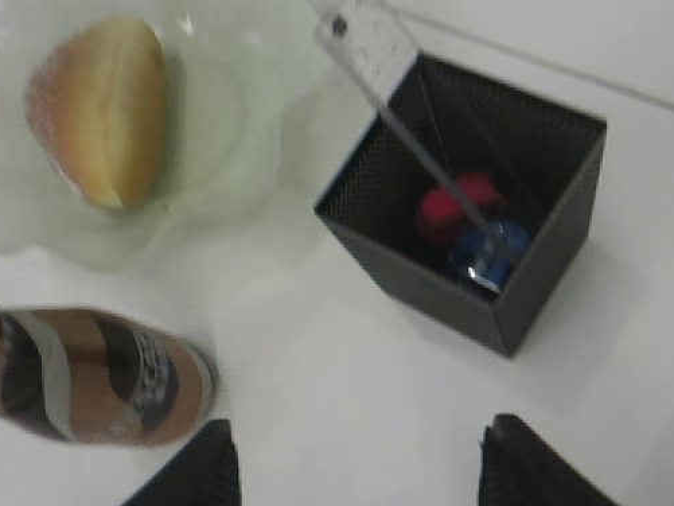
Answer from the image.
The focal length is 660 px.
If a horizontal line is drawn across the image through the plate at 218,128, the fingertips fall below it.
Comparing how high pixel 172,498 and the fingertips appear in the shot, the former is lower.
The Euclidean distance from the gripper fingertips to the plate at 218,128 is 0.297 metres.
